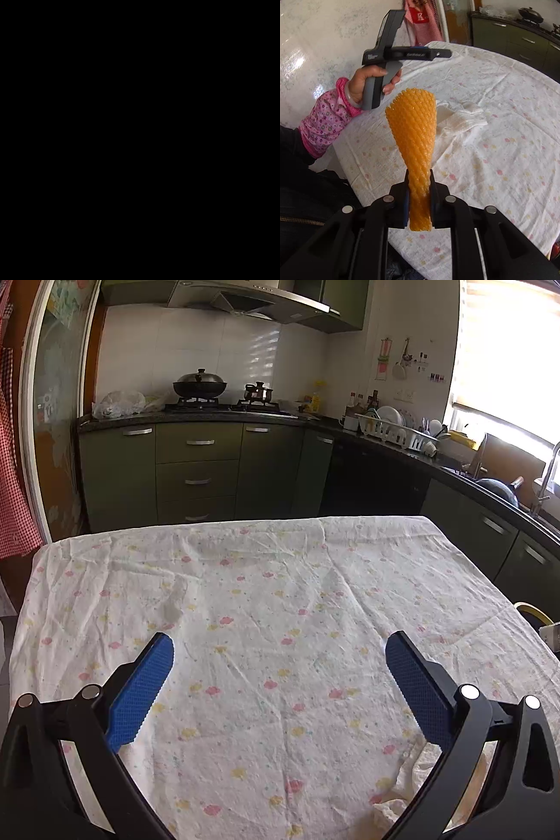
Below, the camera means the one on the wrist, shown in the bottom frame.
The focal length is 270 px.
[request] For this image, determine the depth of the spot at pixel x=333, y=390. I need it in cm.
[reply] Estimated at 174.7 centimeters.
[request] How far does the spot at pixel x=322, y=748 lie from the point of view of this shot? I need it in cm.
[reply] I'd say 13.7 centimeters.
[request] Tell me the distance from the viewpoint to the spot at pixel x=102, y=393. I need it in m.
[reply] Close to 1.153 meters.
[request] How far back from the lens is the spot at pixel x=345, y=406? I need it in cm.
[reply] 170.3 centimeters or so.
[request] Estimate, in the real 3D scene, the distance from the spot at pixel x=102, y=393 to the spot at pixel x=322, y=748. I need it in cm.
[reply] About 194.2 centimeters apart.
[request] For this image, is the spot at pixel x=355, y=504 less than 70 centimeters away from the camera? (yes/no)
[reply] no
